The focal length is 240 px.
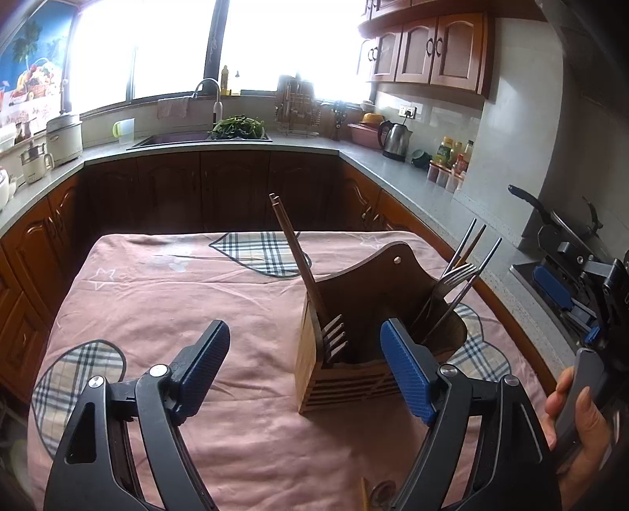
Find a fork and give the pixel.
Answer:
(334,340)

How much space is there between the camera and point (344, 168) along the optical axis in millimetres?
1143

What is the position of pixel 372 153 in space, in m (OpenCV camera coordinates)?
(0.407, -0.614, 1.295)

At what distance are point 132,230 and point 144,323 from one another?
3.883 ft

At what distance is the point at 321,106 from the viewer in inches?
53.98

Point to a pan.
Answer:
(558,220)

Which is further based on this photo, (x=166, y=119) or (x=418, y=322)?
(x=166, y=119)

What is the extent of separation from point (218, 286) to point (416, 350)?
0.337 meters

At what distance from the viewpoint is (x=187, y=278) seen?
1.223 feet

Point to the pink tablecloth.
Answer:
(165,299)

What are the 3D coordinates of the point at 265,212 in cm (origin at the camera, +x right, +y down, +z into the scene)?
(-20.3, -25.3, 131.6)

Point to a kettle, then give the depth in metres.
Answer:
(395,140), 1.232 metres

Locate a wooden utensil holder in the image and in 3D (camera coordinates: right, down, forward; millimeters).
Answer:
[311,370], at (6, 86, 172)

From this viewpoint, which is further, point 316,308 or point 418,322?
point 418,322

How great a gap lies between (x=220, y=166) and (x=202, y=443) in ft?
3.837

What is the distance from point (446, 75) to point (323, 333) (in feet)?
3.768

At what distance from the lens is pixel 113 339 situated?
0.247 m

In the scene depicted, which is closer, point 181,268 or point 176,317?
point 176,317

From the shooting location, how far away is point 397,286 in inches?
8.23

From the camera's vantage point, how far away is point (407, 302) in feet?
0.723

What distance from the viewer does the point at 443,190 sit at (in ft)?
3.014

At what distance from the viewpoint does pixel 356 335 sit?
0.216 metres
